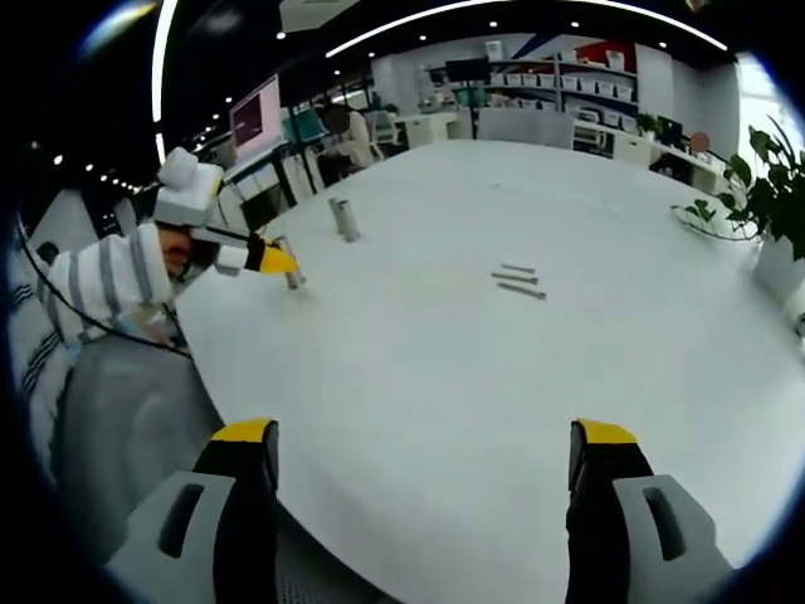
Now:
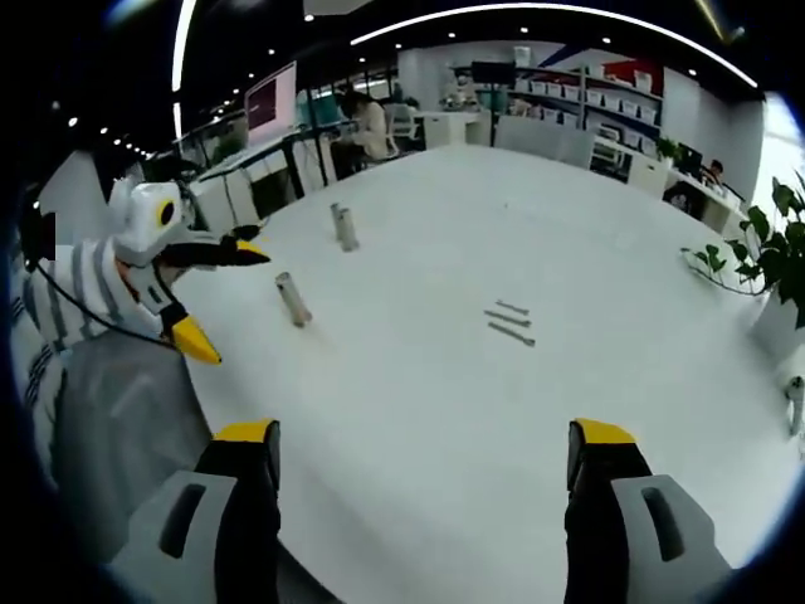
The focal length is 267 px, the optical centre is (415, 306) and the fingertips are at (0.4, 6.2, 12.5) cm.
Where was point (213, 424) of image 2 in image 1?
[225, 416]
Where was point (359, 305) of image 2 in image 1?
[366, 286]
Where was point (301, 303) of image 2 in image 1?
[306, 293]
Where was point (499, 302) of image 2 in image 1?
[505, 265]
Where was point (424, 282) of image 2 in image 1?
[428, 258]
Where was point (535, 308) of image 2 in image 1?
[539, 268]
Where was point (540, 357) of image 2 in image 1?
[551, 310]
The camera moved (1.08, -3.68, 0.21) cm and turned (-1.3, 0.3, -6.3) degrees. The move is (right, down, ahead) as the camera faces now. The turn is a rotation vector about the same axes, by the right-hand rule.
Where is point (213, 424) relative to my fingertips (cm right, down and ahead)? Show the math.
In image 1: (225, 416)
Lens distortion: too large to triangulate
Depth by eye ≈ 19.5 cm
Right of the camera ≈ -20.9 cm
Down from the camera ≈ 12.2 cm
Offset = (right, down, depth) - fingertips = (-20.9, 12.2, 19.5) - (0.4, 6.2, 12.5) = (-21.3, 6.0, 7.0) cm
Between the fingers? no
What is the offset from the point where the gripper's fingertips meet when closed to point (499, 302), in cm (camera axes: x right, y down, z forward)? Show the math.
In image 1: (505, 265)
Lens distortion: small
With the camera's turn undone = (505, 265) rotated by (1.3, -0.3, 6.3) degrees = (508, 269)
Parallax in y = 269 - 302 = -33 px
Pixels from centre = 269 - 306 = -37 px
Depth = (focal length · move down - pixels from centre · move ahead) / parallax = (267 · (-3.68) - (-37) · 0.21) / (-33) = (-982.56 - (-7.77)) / (-33) = -974.79 / (-33) = 29.5 cm
Right of the camera ≈ 9.6 cm
Down from the camera ≈ -0.5 cm
Offset = (right, down, depth) - fingertips = (9.6, -0.5, 29.5) - (0.4, 6.2, 12.5) = (9.2, -6.7, 17.0) cm
Between the fingers? no
